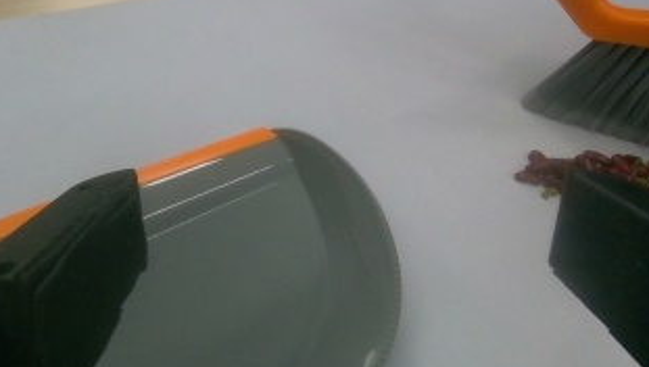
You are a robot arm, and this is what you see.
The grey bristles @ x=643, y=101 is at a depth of 33 centimeters.
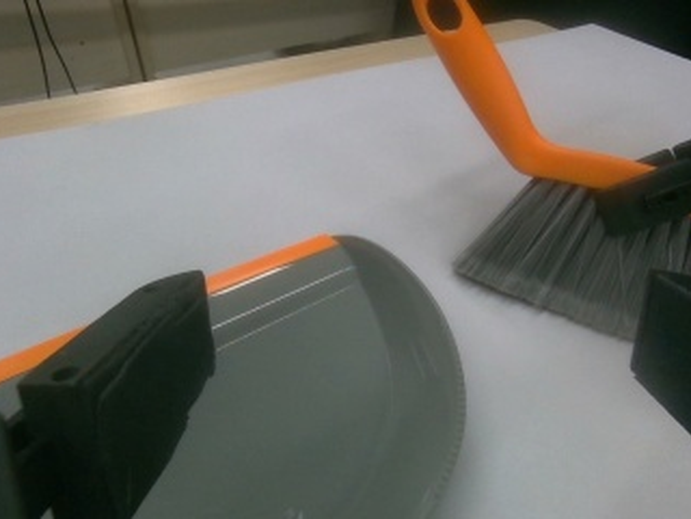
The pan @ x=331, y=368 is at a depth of 20 centimeters.
